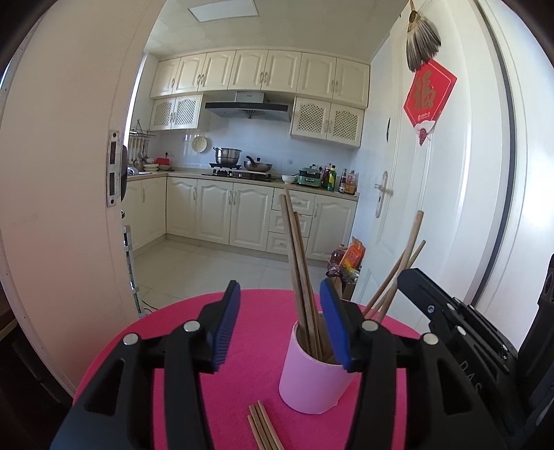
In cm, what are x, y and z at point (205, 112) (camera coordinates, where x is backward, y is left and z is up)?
(-216.8, 89.8, 143.7)

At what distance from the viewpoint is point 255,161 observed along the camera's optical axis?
236.0cm

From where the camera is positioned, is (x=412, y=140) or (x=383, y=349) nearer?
(x=383, y=349)

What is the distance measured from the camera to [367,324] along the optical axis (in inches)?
2.89

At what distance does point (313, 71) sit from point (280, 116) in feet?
2.040

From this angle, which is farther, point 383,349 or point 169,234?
point 169,234

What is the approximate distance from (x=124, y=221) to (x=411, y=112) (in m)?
2.140

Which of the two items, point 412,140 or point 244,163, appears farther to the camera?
point 244,163

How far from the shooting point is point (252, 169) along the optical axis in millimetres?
2158

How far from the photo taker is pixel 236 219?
2.139 metres

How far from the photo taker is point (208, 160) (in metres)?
2.460

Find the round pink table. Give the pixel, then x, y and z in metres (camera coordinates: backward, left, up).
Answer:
(242, 387), at (-0.206, 0.046, -0.190)

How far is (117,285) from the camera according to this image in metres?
0.336

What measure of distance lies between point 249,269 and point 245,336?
1.706 m

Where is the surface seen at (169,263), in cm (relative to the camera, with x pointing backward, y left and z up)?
(-179.1, 103.4, -29.9)

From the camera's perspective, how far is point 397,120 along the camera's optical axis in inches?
32.98

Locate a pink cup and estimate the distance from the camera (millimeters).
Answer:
[313,379], 155 millimeters

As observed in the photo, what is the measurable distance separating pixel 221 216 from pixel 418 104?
77.04 inches

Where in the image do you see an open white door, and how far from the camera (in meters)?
(450,207), 0.450 meters

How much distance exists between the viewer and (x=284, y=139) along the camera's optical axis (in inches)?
89.63

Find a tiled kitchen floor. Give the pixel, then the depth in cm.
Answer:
[215, 266], 190.6 cm
